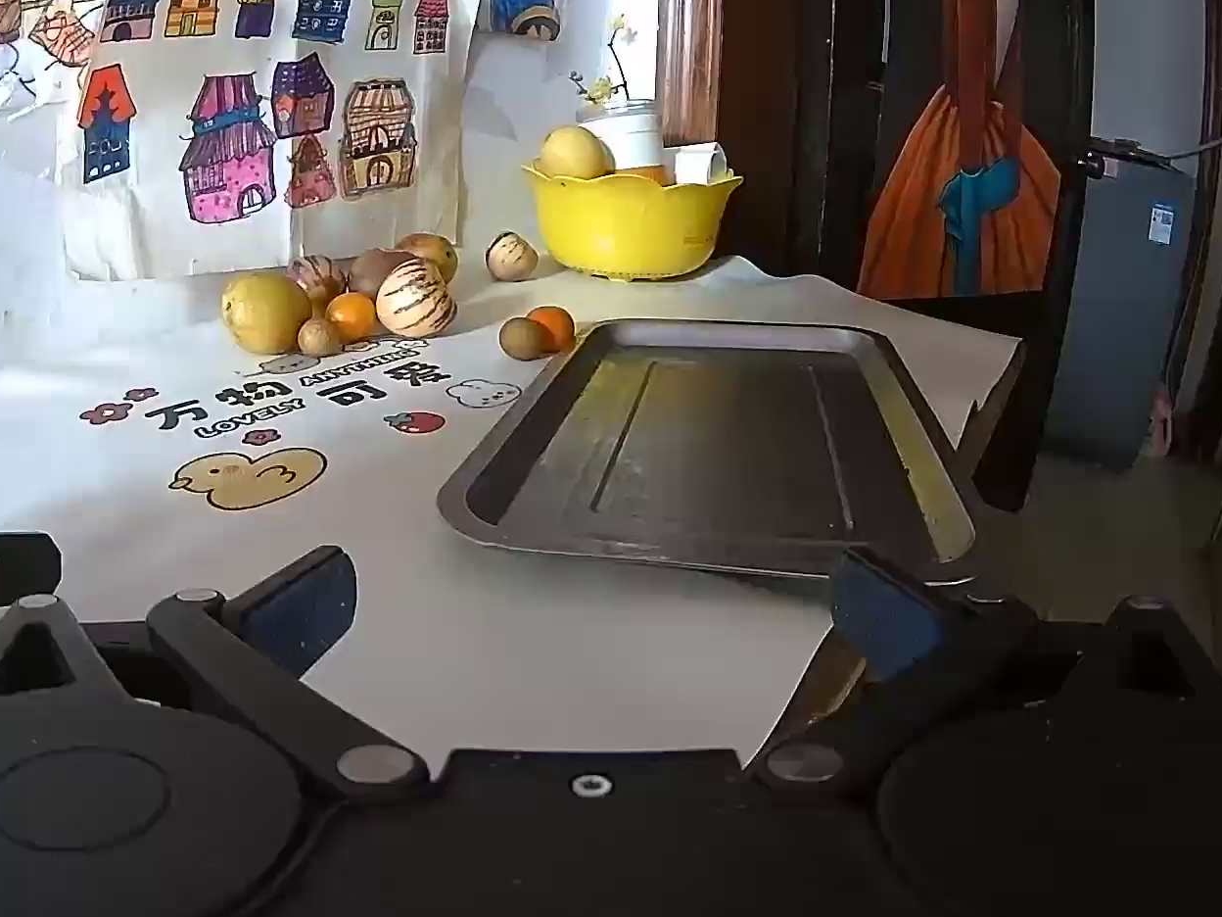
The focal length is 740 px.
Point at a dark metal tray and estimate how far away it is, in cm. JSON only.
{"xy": [722, 446], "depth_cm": 34.9}
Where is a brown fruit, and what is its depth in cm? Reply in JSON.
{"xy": [374, 265], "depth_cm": 53.3}
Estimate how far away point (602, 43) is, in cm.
76.3
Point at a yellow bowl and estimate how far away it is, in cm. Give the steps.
Pixel: (613, 224)
Opposite edges: (538, 221), (717, 228)
Size in pixels = sqrt((717 - 538)^2 + (228 - 221)^2) = 179 px
Real size: about 16.7 cm
Distance = focal length * real size / size in pixels = 740 * 16.7 / 179 = 69.0 cm
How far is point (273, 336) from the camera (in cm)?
43.4
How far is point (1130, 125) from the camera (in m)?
1.76
